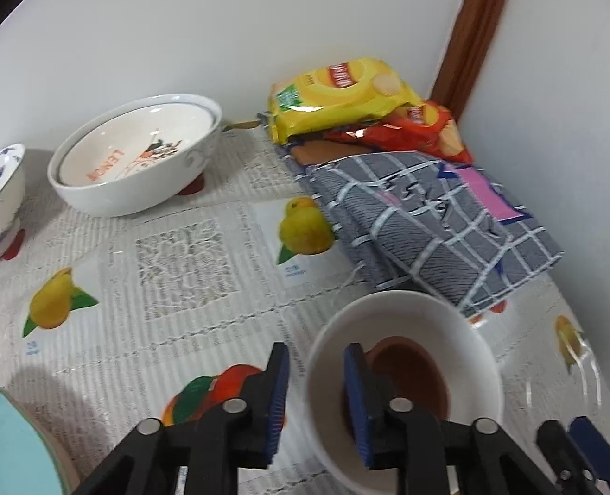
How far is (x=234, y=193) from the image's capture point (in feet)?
0.924

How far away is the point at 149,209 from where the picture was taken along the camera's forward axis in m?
0.252

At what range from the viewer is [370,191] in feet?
0.738

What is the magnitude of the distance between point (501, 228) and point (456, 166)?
106mm

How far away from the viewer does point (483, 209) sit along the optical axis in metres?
0.274

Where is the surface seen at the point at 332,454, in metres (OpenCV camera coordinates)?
(0.011, 0.090, 0.101)

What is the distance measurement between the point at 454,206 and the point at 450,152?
0.334 ft

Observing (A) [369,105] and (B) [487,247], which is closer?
(B) [487,247]

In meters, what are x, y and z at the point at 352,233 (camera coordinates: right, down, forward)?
(0.038, -0.012, 0.233)

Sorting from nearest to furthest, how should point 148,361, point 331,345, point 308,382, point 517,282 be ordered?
point 308,382
point 331,345
point 148,361
point 517,282

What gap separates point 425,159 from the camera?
0.950 feet

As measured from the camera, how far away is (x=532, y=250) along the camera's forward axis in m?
0.248

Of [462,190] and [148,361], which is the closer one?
[148,361]

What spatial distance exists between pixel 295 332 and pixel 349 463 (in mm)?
104

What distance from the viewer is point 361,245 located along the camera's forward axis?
225 mm

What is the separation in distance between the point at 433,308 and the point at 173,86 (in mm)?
387

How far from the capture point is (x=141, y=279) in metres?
0.203

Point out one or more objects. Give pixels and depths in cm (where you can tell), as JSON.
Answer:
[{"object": "white bowl", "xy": [432, 328], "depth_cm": 16.2}, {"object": "folded grey checked cloth", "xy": [432, 217], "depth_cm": 25.6}, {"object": "light blue plate", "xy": [6, 458]}]
